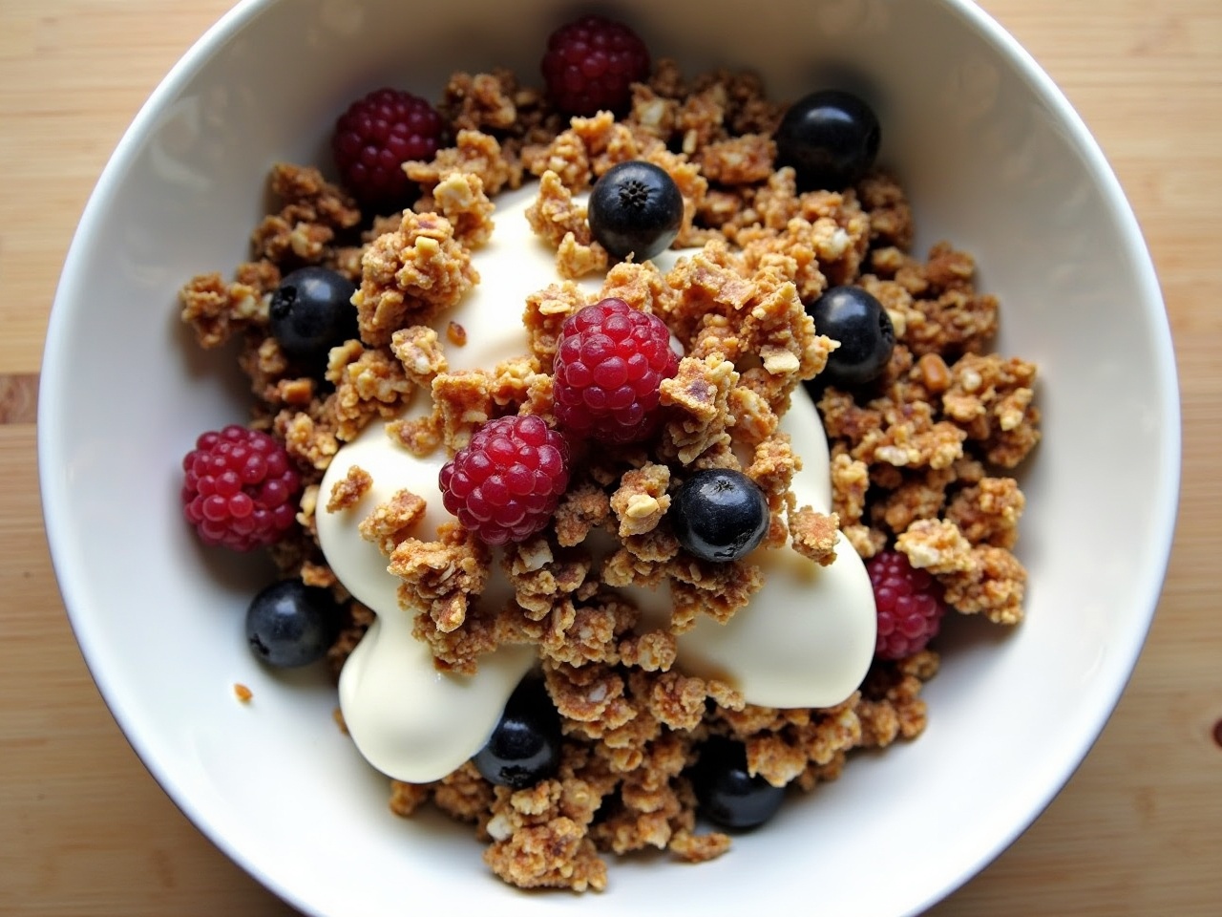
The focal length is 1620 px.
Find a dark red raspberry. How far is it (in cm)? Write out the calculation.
Location: (611, 372)
Opposite edges: (599, 439), (623, 301)
Size in pixels = √((623 - 599)² + (439 - 301)²) = 140 px
Actual size ≈ 1.9 cm
Depth = focal length · actual size / size in pixels = 1620 · 1.9 / 140 = 22.0 cm
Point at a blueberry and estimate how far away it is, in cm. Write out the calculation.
Location: (523, 738)
Opposite edges: (506, 785), (541, 679)
Size in pixels = √((541 - 506)² + (785 - 679)²) = 112 px
Actual size ≈ 1.7 cm
Depth = focal length · actual size / size in pixels = 1620 · 1.7 / 112 = 24.6 cm
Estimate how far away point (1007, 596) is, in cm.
24.4
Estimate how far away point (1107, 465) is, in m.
0.240
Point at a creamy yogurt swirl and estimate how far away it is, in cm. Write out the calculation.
Location: (463, 710)
Opposite edges: (322, 528), (874, 616)
Size in pixels = √((874 - 322)² + (616 - 528)²) = 559 px
Actual size ≈ 8.2 cm
Depth = focal length · actual size / size in pixels = 1620 · 8.2 / 559 = 23.8 cm
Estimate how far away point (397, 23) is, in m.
0.249
